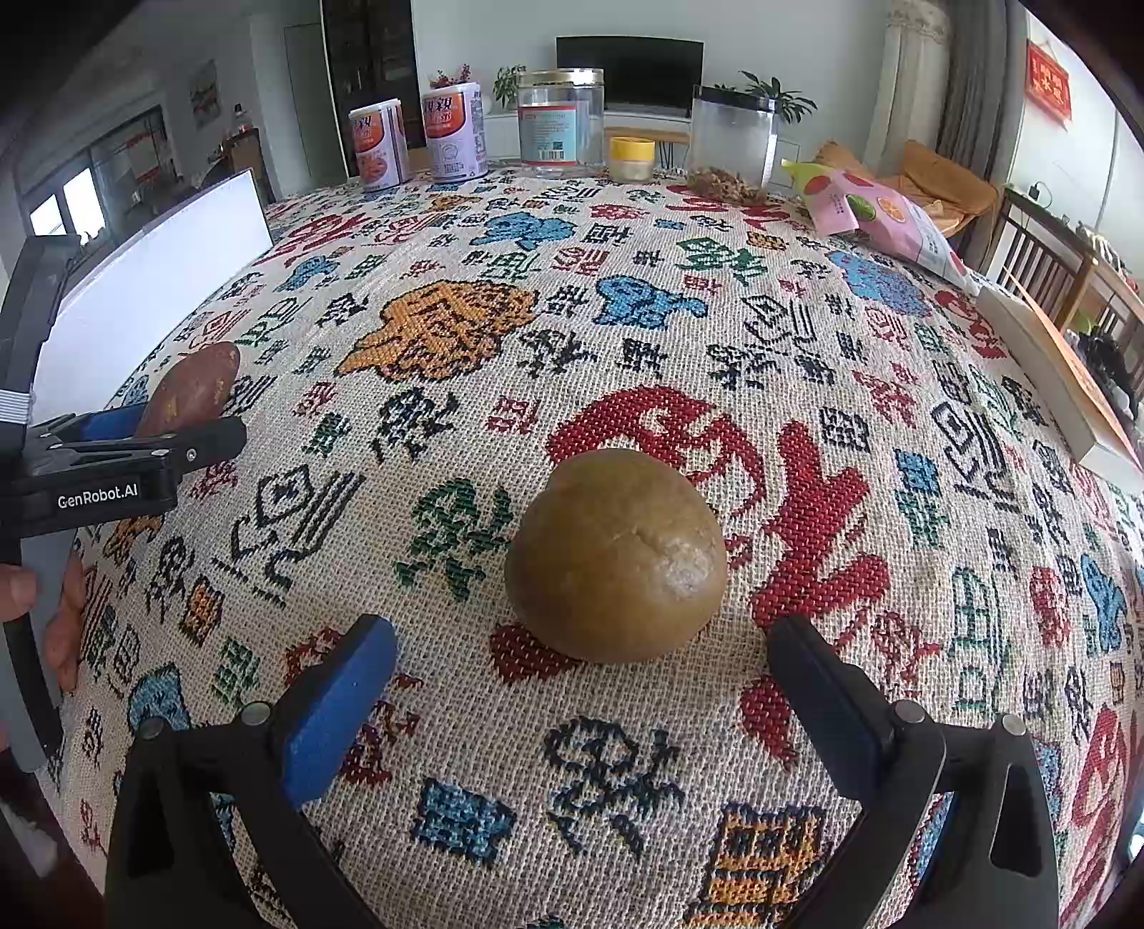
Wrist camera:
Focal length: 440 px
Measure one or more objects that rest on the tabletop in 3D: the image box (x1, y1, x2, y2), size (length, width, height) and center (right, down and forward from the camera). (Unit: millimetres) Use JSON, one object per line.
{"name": "brown round fruit", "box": [506, 449, 728, 663], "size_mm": [41, 40, 42], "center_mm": [10, 27, 95]}

